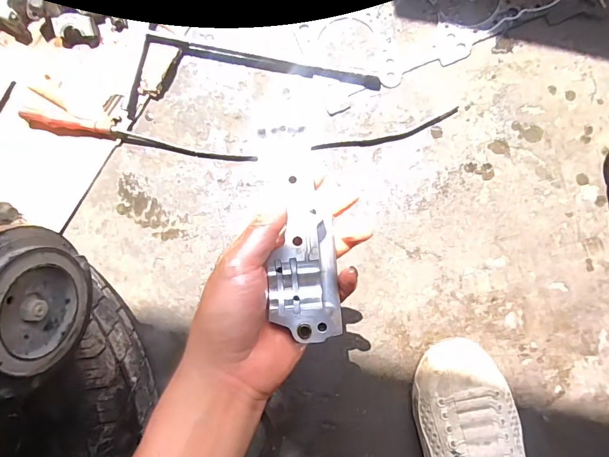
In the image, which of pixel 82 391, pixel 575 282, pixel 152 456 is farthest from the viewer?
pixel 575 282

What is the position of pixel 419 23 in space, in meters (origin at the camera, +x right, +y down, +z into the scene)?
(0.141, -0.251, 0.491)

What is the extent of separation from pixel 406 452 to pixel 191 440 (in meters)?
0.328

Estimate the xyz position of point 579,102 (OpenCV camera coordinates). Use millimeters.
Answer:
(326, -149, 474)

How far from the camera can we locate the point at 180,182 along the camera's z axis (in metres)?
0.496

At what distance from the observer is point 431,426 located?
1.376 ft

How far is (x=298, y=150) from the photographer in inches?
19.19

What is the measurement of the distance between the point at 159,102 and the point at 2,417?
0.363 meters

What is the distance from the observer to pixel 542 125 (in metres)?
0.474

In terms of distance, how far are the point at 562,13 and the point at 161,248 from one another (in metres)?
0.562

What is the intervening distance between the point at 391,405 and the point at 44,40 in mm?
622

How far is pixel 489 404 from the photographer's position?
417mm

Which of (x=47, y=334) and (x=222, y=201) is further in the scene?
(x=222, y=201)

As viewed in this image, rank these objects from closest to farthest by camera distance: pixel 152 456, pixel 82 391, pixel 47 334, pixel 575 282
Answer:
pixel 152 456 → pixel 47 334 → pixel 82 391 → pixel 575 282

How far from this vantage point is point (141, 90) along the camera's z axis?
0.497 m

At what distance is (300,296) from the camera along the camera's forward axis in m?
0.269

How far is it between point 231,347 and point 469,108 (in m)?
0.407

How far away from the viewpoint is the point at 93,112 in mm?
494

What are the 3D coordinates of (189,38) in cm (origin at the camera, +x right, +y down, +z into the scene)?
(-14.5, -23.9, 50.3)

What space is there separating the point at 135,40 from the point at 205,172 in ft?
0.620

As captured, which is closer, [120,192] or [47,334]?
[47,334]

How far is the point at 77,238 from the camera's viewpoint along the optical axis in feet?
1.624

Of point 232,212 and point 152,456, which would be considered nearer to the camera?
point 152,456
